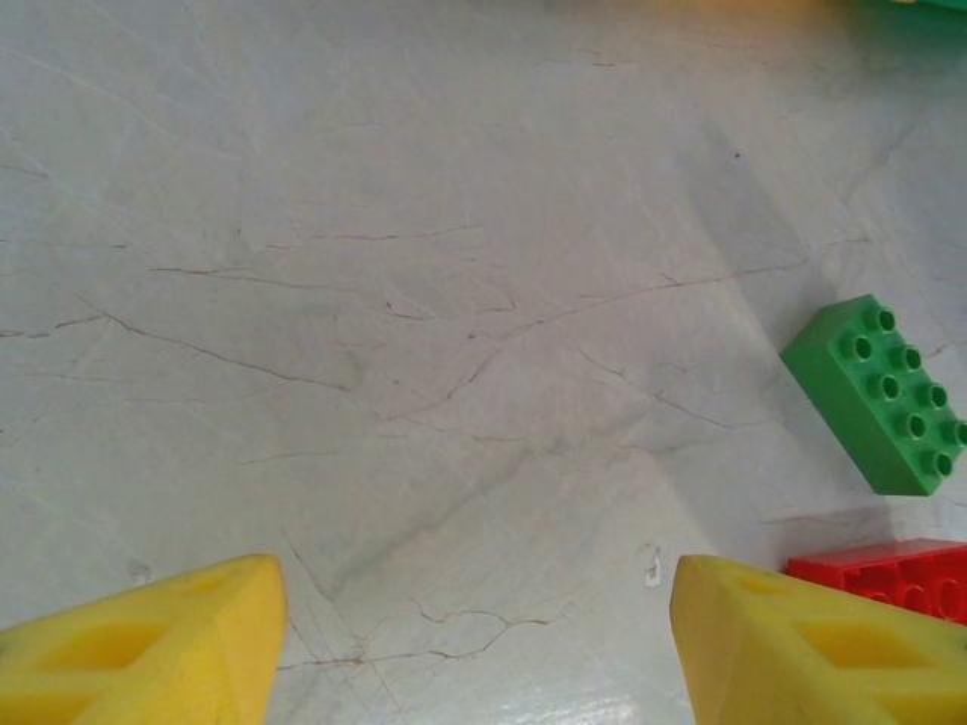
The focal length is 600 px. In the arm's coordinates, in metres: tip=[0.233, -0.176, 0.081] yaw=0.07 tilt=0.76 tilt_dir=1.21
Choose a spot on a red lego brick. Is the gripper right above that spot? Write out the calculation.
Red lego brick: pixel (917, 574)
Going straight down, the gripper lands at: (386, 555)
Error right in the picture ~ 0.166 m
Error up in the picture ~ -0.012 m
Picture right, in the arm's axes = (cos(yaw), sin(yaw)) = (cos(0.07), sin(0.07)) = (0.998, 0.070)
Picture up, in the arm's axes = (-sin(yaw), cos(yaw)) = (-0.070, 0.998)
Move = error right * picture right + error up * picture up = 0.166 * (0.998, 0.070) + (-0.012) * (-0.070, 0.998) = (0.167, 0.000) m
New position = tip + move = (0.233, -0.176) + (0.167, 0.000) = (0.400, -0.176) m
Length of the move = sqrt(0.167**2 + 0.000**2) = 0.167 m
Lined up (within 0.02 m)? 0.167 >= 0.02, so no
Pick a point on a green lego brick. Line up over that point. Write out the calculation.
Green lego brick: pixel (865, 378)
Going straight down, the gripper lands at: (386, 555)
Error right in the picture ~ 0.151 m
Error up in the picture ~ 0.051 m
Picture right, in the arm's axes = (cos(yaw), sin(yaw)) = (cos(0.07), sin(0.07)) = (0.998, 0.070)
Picture up, in the arm's axes = (-sin(yaw), cos(yaw)) = (-0.070, 0.998)
Move = error right * picture right + error up * picture up = 0.151 * (0.998, 0.070) + 0.051 * (-0.070, 0.998) = (0.147, 0.061) m
New position = tip + move = (0.233, -0.176) + (0.147, 0.061) = (0.380, -0.115) m
Length of the move = sqrt(0.147**2 + 0.061**2) = 0.159 m
Lined up before the move (within 0.02 m)? 0.159 >= 0.02, so no
